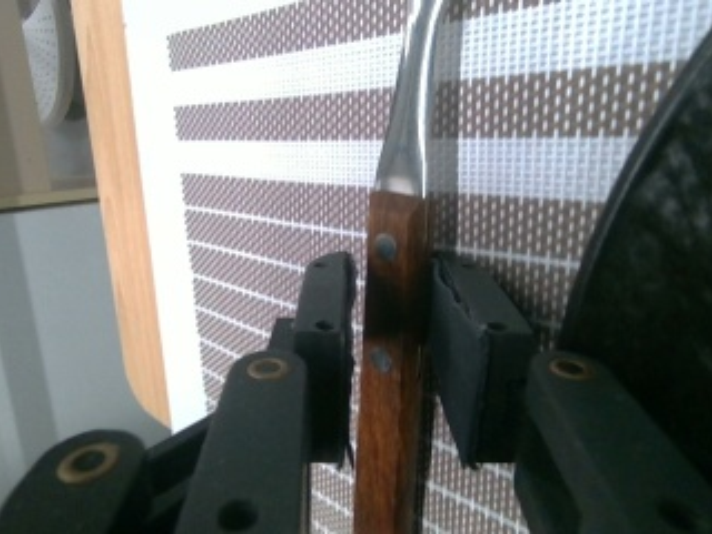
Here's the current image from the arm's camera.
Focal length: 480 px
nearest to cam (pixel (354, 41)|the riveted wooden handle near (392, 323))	the riveted wooden handle near (392, 323)
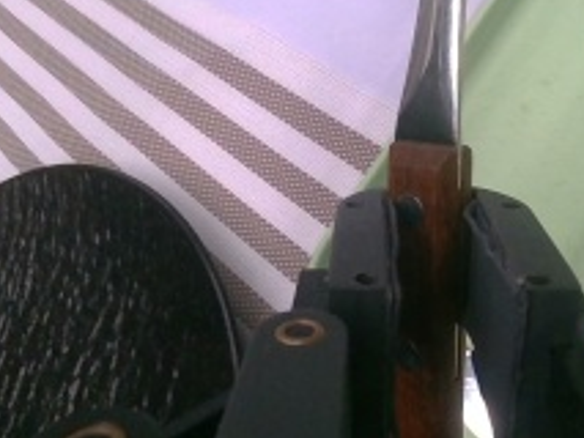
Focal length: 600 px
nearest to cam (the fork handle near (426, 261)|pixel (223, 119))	the fork handle near (426, 261)
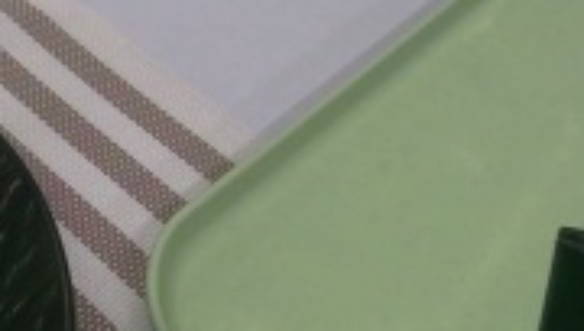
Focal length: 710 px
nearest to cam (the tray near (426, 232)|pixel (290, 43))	the tray near (426, 232)
